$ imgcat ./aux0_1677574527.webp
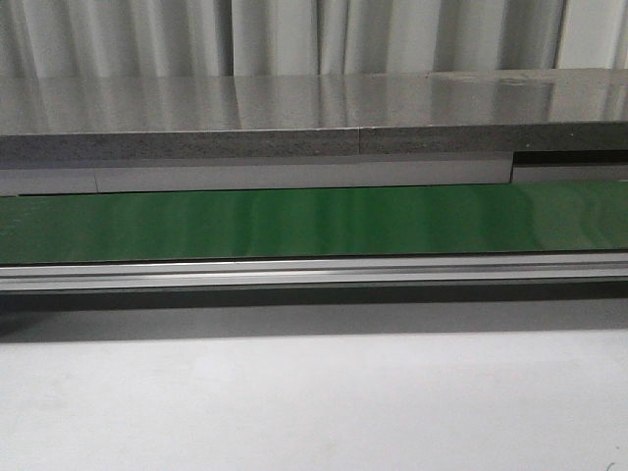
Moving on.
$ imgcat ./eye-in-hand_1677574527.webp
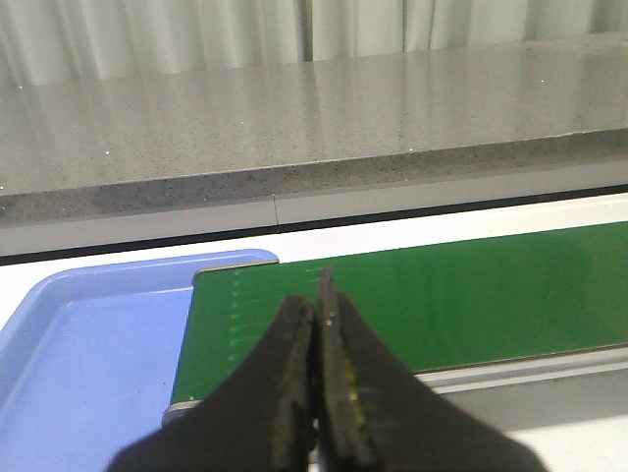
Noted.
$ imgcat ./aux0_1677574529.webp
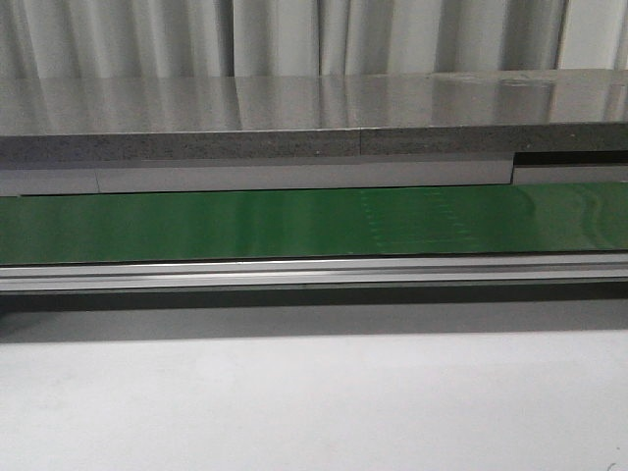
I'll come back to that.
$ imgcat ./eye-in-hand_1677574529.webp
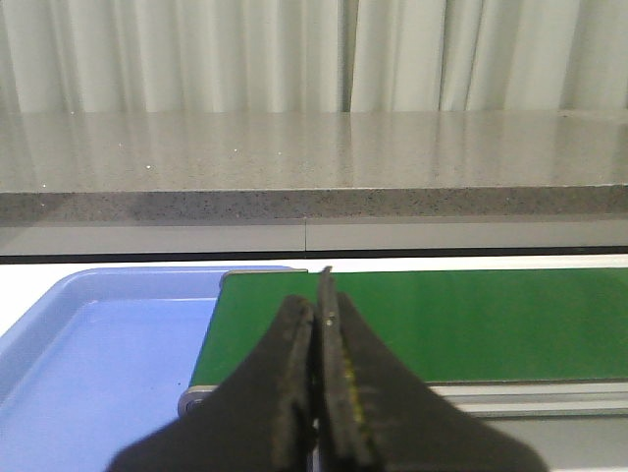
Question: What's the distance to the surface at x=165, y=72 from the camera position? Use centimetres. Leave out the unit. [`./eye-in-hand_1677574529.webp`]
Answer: 100.0

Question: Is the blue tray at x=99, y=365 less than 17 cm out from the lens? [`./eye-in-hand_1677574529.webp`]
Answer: No

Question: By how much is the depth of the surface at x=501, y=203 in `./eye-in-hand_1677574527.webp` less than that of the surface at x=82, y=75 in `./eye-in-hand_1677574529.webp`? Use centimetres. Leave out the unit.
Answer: 37.3

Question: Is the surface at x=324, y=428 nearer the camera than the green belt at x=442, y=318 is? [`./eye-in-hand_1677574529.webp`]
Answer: Yes

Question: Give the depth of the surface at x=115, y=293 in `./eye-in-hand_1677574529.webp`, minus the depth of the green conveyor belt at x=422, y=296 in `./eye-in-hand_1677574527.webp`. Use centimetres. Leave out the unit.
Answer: 11.7

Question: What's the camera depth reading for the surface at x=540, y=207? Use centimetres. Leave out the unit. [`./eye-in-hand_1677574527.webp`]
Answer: 62.8

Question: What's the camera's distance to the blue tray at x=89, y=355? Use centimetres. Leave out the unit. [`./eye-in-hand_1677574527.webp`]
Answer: 43.7

